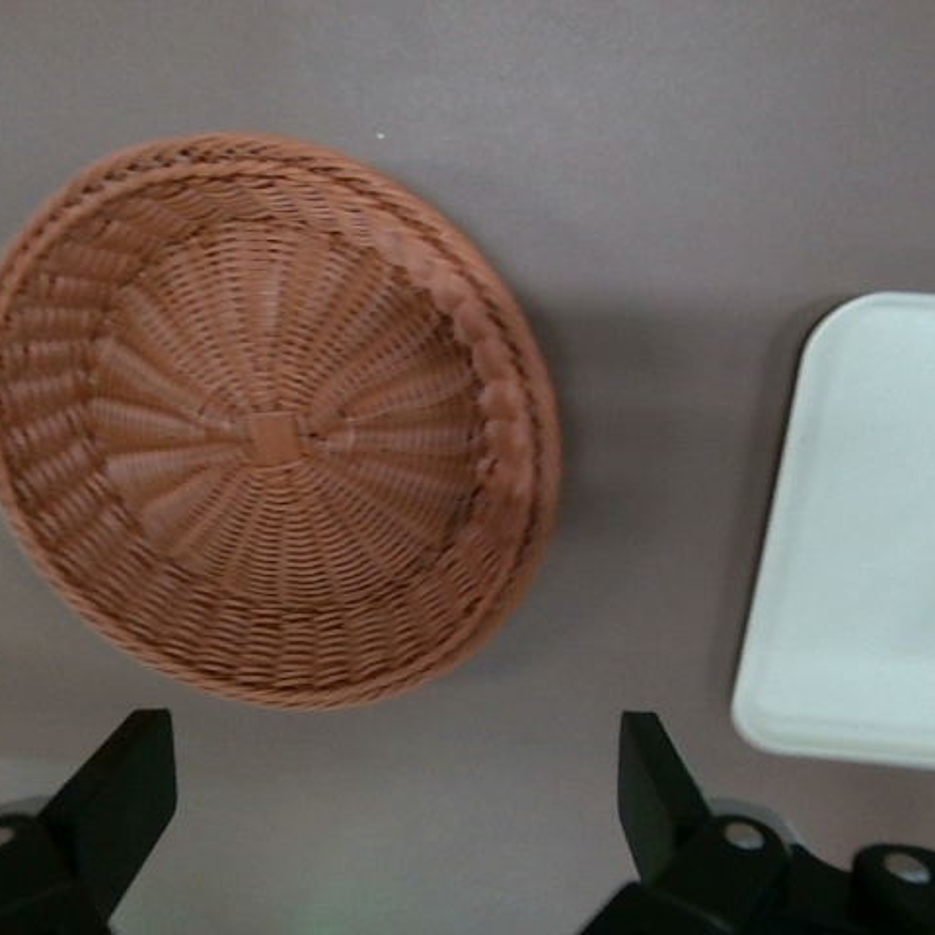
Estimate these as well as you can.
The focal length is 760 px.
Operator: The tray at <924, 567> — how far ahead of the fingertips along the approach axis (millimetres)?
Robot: About 236 millimetres.
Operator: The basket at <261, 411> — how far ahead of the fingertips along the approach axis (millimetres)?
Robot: About 250 millimetres.
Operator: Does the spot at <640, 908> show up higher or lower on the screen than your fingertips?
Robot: Lower.
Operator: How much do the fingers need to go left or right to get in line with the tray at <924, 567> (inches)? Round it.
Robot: 10 inches right.
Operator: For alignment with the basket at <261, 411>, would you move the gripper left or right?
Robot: Left.
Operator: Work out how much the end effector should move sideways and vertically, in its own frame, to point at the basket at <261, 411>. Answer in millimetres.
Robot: 91 millimetres left and 47 millimetres up.
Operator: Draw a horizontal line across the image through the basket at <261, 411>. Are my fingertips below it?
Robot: Yes.
